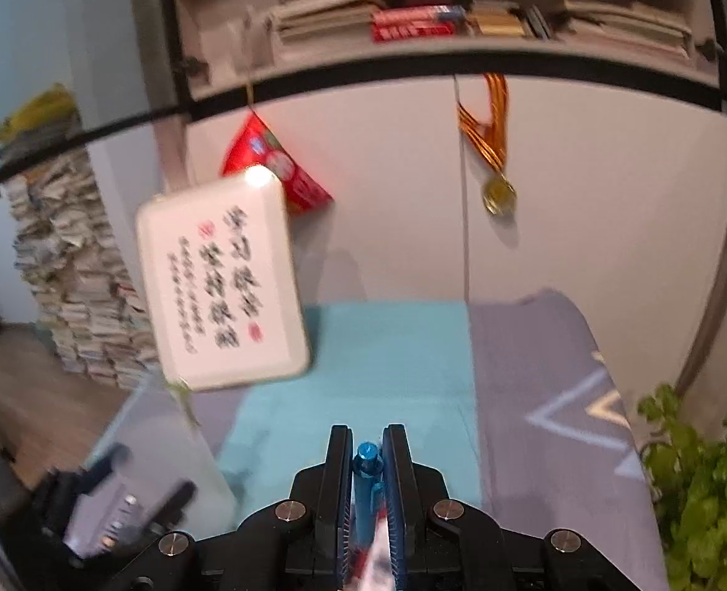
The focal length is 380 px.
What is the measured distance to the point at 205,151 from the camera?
0.673 metres

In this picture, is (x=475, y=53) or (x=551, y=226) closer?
(x=475, y=53)

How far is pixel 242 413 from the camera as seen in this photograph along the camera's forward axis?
0.387m

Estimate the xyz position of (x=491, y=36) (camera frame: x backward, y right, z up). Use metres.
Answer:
(-0.491, 0.202, 0.425)

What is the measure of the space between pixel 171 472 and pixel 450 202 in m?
0.564

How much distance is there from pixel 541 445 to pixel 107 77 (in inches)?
32.14

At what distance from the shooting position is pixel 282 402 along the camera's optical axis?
396 mm

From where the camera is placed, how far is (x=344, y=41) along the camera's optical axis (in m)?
0.575

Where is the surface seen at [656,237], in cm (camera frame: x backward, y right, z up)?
(-54.0, 52.8, 12.2)

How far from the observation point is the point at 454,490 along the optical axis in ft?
0.914

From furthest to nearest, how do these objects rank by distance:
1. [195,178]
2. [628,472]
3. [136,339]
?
1. [136,339]
2. [195,178]
3. [628,472]

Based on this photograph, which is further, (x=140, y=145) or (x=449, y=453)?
(x=140, y=145)

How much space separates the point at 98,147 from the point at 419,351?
784mm

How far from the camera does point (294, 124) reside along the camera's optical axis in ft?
2.009

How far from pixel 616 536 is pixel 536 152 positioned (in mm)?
543

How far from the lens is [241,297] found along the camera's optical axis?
421 mm

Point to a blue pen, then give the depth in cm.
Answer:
(366,487), 11.2 cm

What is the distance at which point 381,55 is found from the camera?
21.31 inches
